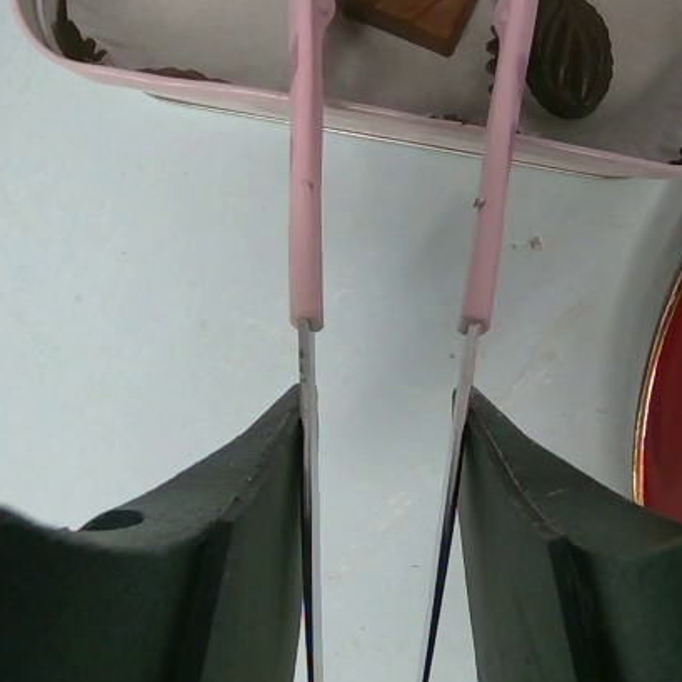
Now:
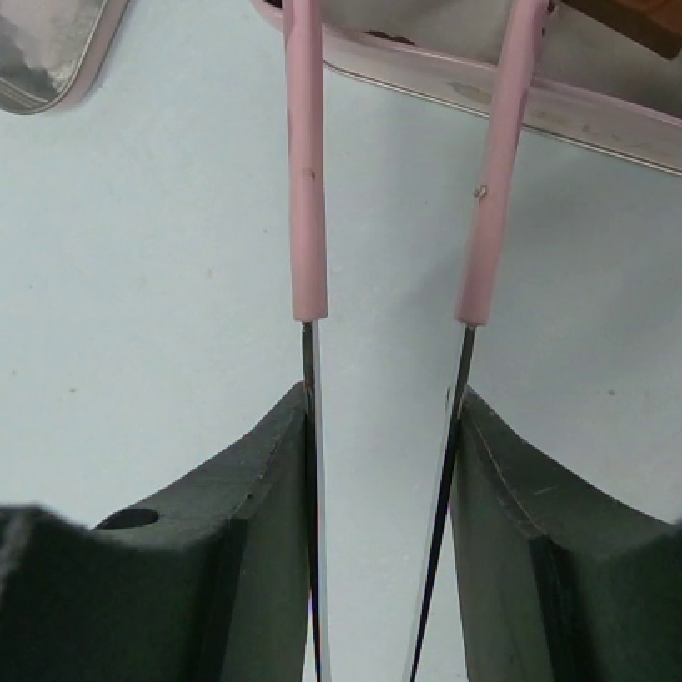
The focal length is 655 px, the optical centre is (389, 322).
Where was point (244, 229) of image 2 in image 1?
[103, 253]
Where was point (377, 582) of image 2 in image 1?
hidden
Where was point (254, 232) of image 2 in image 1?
[113, 255]
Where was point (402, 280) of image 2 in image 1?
[252, 281]
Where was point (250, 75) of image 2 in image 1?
[87, 113]
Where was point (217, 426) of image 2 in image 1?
[109, 436]
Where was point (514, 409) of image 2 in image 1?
[369, 382]
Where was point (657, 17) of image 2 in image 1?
[423, 24]
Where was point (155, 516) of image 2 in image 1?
on the gripper
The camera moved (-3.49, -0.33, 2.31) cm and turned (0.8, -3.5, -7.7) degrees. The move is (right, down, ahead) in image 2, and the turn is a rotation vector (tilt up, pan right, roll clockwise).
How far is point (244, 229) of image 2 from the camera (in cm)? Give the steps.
Same point in image 1: (103, 253)
Lens distortion: small
Corrected for the turn = (103, 253) rotated by (-0.8, 3.5, 7.7) degrees = (161, 230)
Shift in x = 161 − 244 = -83 px
Pixels from centre = 161 − 389 = -228 px
Depth = (focal length × move right − pixels from centre × move ahead) / shift = (655 × (-3.49) − (-228) × 2.31) / (-83) = (-2285.95 − (-526.68)) / (-83) = -1759.27 / (-83) = 21.2 cm
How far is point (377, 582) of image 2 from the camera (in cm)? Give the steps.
Same point in image 1: hidden, so can't triangulate
Estimated depth ≈ 22.0 cm
